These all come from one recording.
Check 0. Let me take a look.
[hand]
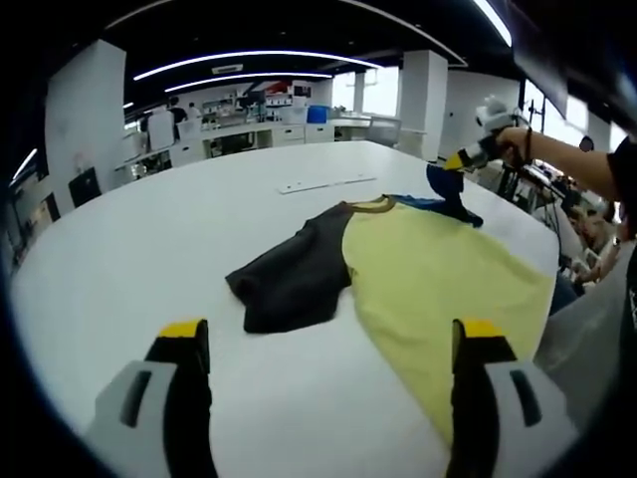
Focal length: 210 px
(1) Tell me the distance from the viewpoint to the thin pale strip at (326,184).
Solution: ~556 mm
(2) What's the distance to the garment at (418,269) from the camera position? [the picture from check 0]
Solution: ~288 mm
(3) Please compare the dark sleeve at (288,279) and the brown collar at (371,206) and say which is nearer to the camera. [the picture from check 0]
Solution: the dark sleeve
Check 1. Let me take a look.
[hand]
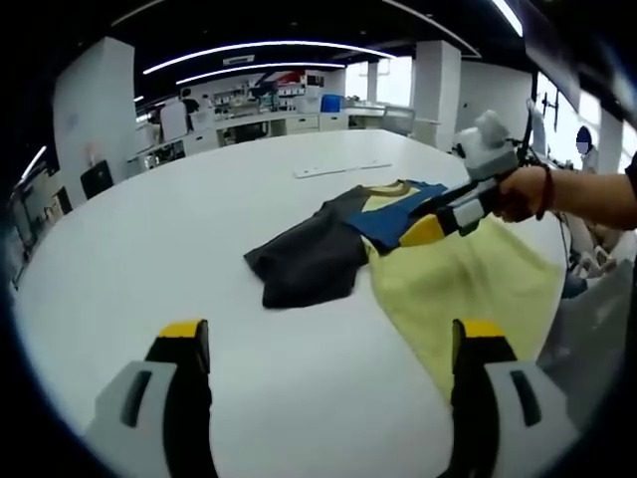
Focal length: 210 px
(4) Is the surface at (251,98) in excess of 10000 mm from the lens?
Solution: no
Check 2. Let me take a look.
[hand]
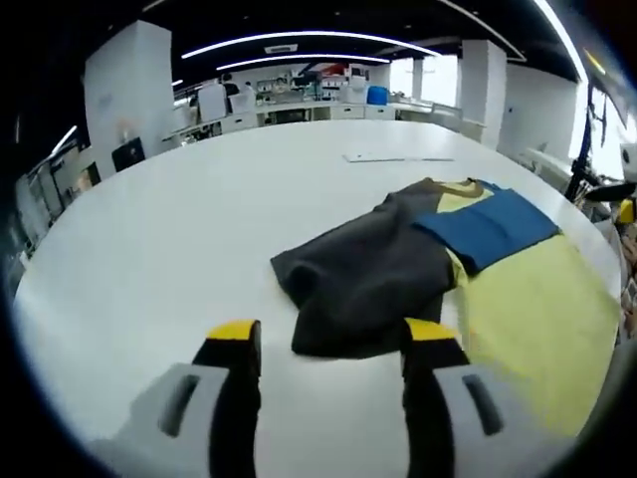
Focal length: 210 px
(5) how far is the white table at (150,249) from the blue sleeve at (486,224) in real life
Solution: ~453 mm
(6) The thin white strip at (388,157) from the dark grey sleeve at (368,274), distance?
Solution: ~344 mm
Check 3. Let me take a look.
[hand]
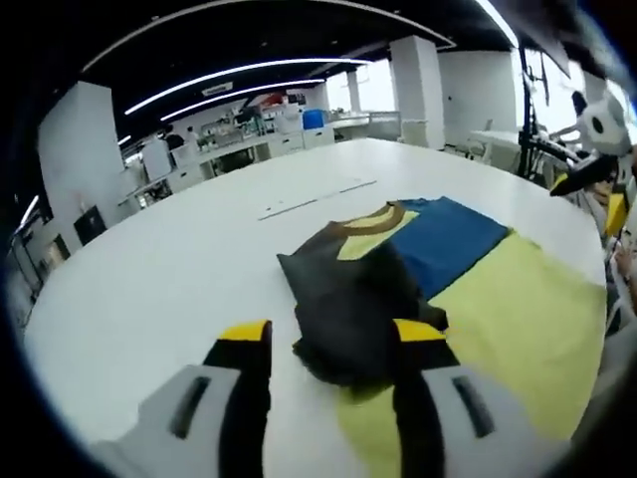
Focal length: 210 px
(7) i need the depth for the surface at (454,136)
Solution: ~3713 mm
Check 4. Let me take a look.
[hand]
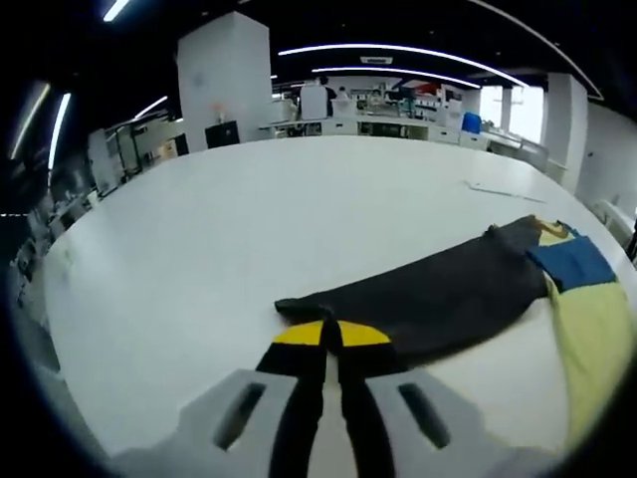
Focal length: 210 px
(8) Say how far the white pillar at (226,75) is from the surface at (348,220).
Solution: ~2824 mm
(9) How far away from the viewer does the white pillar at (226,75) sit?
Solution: ~1835 mm
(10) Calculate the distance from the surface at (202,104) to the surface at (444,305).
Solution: ~2994 mm
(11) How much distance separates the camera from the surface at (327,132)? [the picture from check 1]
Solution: ~1013 mm
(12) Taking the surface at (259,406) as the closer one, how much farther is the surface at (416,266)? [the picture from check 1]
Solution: ~134 mm
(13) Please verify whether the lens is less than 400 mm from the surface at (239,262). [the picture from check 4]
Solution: yes
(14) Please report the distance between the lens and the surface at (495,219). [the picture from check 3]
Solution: ~288 mm
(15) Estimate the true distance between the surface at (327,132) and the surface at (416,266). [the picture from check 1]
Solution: ~955 mm
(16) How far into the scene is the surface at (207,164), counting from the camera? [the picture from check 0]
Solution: ~796 mm
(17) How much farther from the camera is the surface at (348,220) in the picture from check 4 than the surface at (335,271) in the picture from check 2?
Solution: 127 mm
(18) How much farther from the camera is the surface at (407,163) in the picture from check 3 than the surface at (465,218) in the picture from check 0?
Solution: 193 mm
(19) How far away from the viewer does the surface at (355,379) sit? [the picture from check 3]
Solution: ~130 mm
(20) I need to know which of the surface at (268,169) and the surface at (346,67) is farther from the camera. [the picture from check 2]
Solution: the surface at (346,67)
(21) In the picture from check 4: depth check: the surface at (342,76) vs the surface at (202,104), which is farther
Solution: the surface at (342,76)
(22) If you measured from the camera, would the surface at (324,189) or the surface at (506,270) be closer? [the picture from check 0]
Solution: the surface at (506,270)
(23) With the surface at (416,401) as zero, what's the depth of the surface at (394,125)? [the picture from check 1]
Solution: ~2261 mm
